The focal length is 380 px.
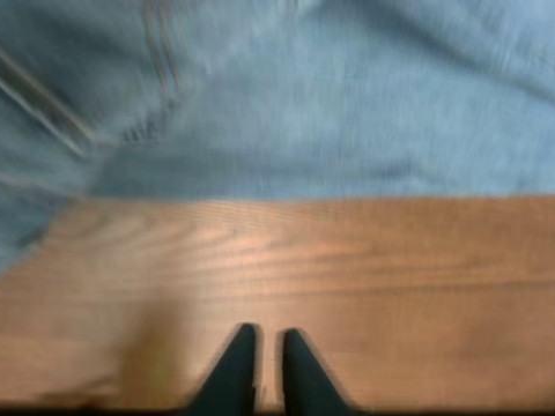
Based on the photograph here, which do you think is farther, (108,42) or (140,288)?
(140,288)

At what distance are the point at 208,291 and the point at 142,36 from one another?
0.628 feet

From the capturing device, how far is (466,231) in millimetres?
326

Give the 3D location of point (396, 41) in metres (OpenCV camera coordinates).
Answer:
(0.077, -0.109, 0.246)

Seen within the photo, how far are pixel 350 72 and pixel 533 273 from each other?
27.4 centimetres

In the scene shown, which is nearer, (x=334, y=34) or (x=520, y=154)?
(x=334, y=34)

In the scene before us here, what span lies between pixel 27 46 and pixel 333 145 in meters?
0.20

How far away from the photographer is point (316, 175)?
0.909 ft

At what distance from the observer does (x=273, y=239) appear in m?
0.29

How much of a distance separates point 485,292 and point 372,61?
9.89 inches

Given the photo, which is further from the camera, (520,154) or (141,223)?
(520,154)

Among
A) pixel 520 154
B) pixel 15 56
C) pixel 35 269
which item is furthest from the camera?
pixel 520 154

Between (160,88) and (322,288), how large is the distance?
0.20 m

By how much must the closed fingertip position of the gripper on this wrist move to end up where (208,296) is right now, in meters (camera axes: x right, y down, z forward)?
(-0.054, 0.039, 0.212)

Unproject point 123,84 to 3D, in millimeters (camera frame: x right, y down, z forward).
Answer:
(-94, -75, 226)

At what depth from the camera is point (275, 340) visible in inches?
13.40

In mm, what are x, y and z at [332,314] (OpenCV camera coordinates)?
(49, 96, 339)

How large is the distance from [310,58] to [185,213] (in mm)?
137

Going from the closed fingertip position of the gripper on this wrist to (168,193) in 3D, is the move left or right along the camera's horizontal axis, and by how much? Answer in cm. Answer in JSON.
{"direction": "left", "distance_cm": 7.5}

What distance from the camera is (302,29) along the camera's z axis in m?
0.23

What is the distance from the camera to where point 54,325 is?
0.29 metres

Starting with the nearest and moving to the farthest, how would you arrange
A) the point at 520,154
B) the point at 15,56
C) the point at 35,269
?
the point at 15,56 → the point at 35,269 → the point at 520,154

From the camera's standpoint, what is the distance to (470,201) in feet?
1.03

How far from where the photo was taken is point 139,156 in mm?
248

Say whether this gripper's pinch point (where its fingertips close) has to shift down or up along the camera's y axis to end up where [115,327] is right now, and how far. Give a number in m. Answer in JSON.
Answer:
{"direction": "down", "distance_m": 0.064}

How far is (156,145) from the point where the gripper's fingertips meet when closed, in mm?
186

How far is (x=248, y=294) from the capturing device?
31.3 centimetres
